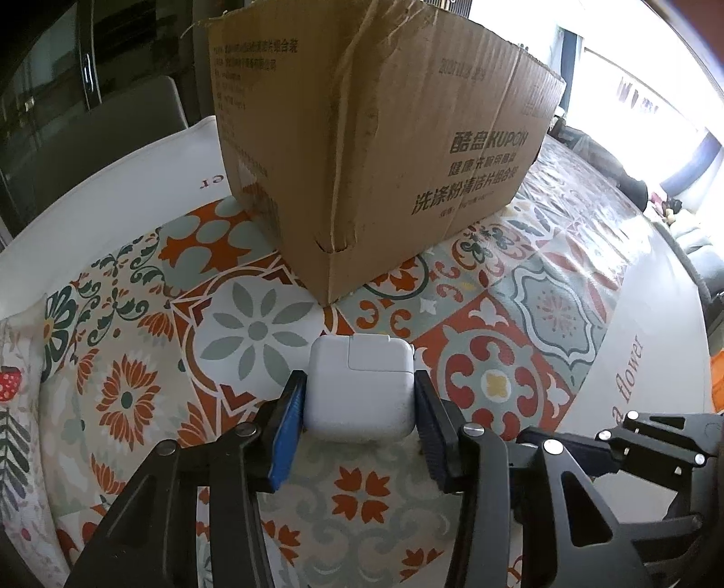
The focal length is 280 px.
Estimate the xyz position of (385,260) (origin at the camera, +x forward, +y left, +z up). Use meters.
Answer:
(0.162, -0.016, 0.027)

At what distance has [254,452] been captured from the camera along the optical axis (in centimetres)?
7.0

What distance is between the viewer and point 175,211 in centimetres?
20.3

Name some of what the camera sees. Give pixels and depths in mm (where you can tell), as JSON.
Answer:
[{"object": "grey chair", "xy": [113, 127]}, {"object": "tiled-pattern tablecloth", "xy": [254, 326], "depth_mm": 148}, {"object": "white charger block", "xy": [360, 389], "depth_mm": 104}, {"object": "open cardboard box", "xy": [385, 149], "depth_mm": 90}]

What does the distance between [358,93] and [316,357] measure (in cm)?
9.7

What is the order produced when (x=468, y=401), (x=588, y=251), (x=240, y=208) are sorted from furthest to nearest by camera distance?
(x=588, y=251) → (x=240, y=208) → (x=468, y=401)

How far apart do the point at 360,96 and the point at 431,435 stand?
0.358 feet

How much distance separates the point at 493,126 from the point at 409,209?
0.072 m

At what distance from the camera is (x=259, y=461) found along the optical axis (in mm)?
68

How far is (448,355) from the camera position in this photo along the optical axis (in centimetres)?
14.9

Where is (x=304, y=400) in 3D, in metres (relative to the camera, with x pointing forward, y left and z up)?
(0.105, 0.022, -0.037)

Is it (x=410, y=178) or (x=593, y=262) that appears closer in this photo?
(x=410, y=178)

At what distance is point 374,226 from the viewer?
0.125 m

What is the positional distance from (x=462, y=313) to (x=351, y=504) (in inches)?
4.95

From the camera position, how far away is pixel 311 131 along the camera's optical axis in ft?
0.261

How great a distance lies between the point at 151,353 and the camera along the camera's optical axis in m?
0.129

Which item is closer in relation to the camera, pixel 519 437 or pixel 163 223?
pixel 519 437

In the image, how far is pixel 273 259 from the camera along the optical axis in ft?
0.576
